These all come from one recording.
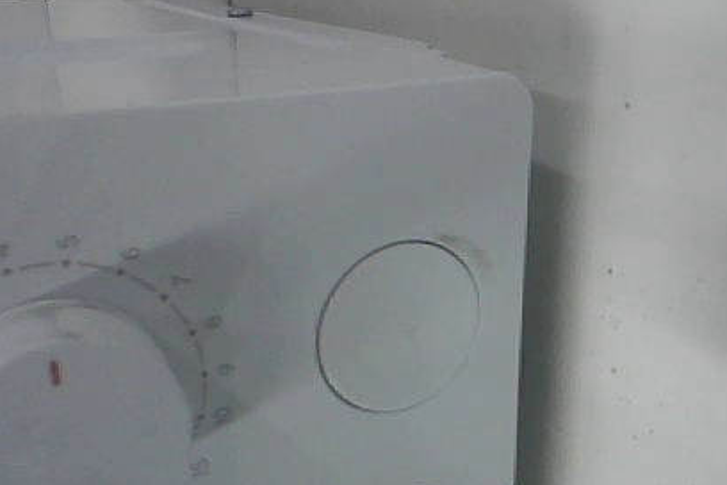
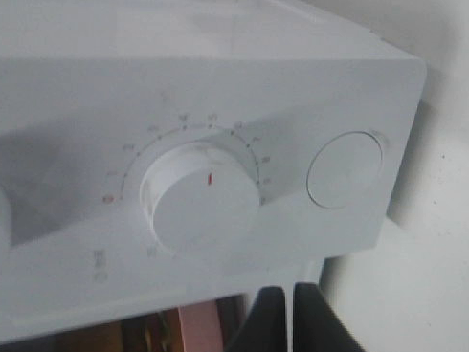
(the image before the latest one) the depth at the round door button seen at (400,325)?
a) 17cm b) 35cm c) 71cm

a) 17cm

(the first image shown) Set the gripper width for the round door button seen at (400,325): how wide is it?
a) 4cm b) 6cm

a) 4cm

